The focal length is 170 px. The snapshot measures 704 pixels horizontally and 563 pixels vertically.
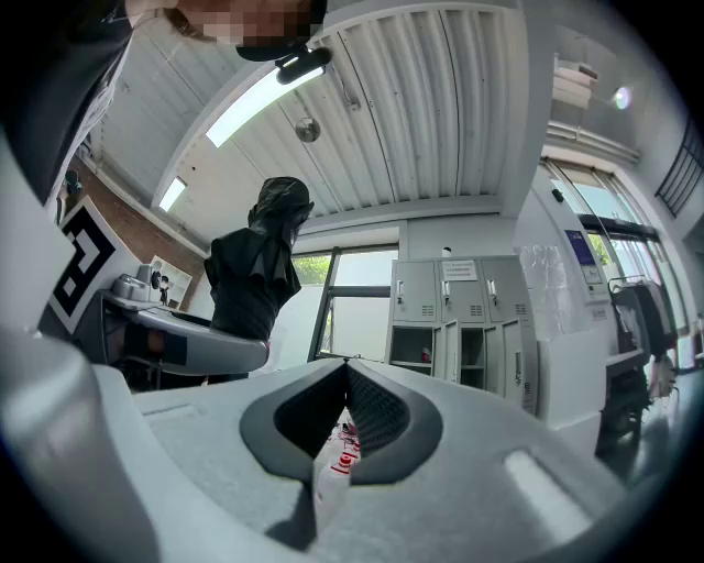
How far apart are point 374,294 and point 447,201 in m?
1.372

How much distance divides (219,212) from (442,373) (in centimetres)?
369.5

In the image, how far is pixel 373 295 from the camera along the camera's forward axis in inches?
76.05

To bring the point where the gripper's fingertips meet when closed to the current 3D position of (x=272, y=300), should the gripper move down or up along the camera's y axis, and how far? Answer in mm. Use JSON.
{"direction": "up", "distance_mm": 33}

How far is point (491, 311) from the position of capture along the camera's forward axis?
790 mm

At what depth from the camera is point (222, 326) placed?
0.365ft

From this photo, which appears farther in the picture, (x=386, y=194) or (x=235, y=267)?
(x=386, y=194)

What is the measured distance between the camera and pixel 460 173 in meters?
1.392

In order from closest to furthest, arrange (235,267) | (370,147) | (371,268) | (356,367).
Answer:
(356,367) < (235,267) < (370,147) < (371,268)

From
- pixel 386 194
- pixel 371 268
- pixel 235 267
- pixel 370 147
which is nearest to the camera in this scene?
pixel 235 267

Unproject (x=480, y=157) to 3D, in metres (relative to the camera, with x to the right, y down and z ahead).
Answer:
(1.282, -1.195, 1.183)

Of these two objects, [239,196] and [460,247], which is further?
[239,196]

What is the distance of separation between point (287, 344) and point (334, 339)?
674 mm

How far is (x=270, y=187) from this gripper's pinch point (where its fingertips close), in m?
0.225

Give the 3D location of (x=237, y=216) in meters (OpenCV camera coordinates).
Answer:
(-2.007, -1.094, 2.498)

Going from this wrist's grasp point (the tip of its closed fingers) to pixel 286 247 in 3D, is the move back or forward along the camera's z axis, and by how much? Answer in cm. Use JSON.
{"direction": "forward", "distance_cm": 6.7}

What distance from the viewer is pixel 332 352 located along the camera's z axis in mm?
1896

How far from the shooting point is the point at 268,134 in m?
1.319

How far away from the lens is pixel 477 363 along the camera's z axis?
0.801 meters

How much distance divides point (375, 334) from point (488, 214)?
1900 millimetres

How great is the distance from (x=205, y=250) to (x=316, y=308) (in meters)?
3.521

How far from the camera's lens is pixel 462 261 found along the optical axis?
98.9 cm

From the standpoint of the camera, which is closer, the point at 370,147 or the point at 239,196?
the point at 370,147

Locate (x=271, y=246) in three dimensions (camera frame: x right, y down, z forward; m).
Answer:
(-0.078, -0.030, 0.151)

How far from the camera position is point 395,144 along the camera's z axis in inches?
51.73

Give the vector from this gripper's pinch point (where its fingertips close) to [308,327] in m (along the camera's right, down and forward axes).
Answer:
(-0.540, 0.581, 1.955)

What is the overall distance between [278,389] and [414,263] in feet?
3.822
